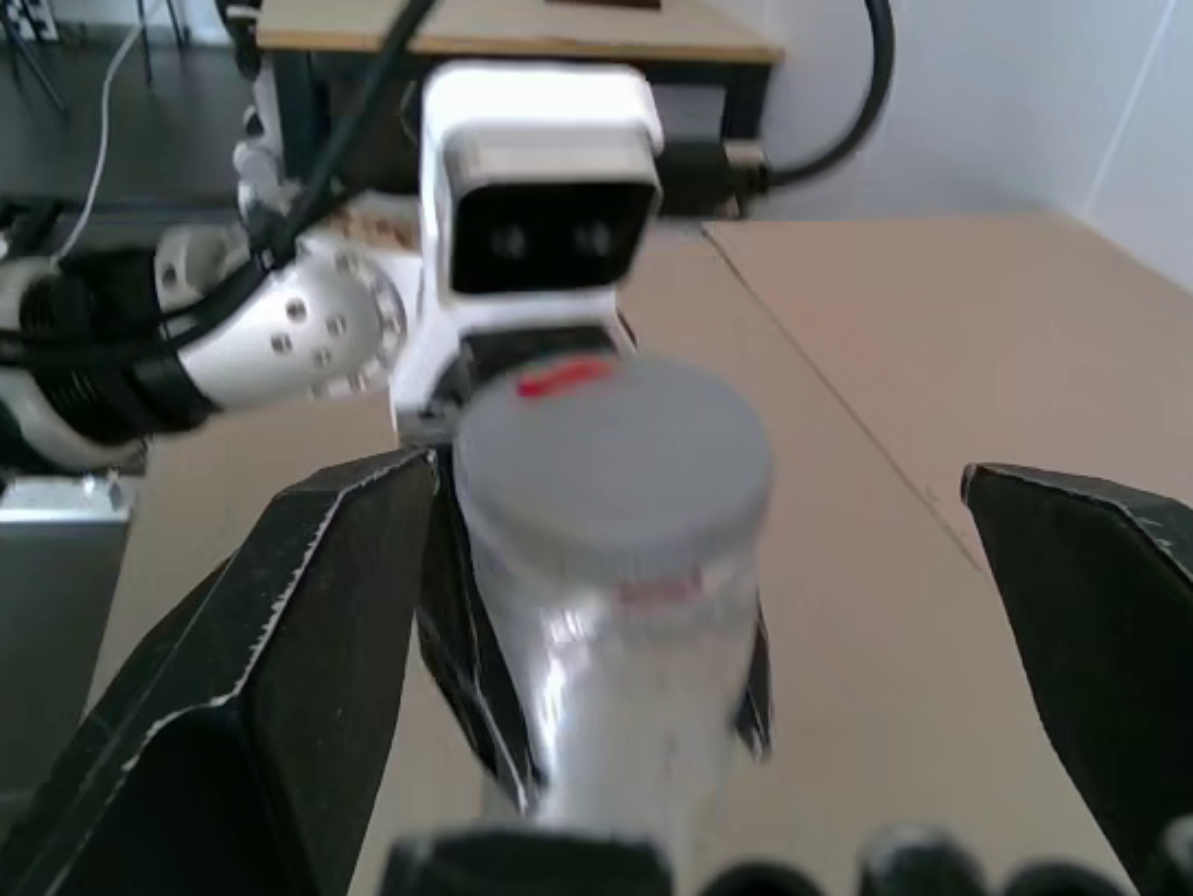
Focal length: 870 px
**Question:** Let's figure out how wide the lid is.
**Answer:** Around 5 cm, I'd say.

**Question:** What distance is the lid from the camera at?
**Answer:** The lid sits about 13 cm away.

